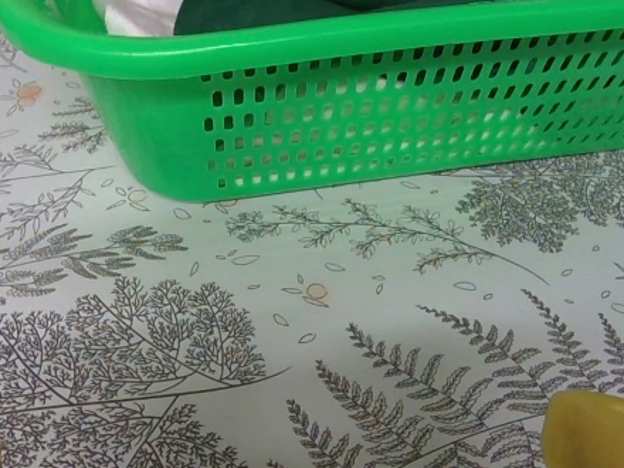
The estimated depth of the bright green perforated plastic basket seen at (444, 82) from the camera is 8 in.
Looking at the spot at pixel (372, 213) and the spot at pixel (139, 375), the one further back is the spot at pixel (372, 213).
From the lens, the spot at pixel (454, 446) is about 7 in away.
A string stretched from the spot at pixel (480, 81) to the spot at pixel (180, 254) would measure 5 in.
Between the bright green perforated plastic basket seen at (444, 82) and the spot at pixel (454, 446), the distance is 5 in.
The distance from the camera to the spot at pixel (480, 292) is 9 in.
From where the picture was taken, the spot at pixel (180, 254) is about 9 in away.
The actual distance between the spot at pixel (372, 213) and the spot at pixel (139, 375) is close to 5 in.
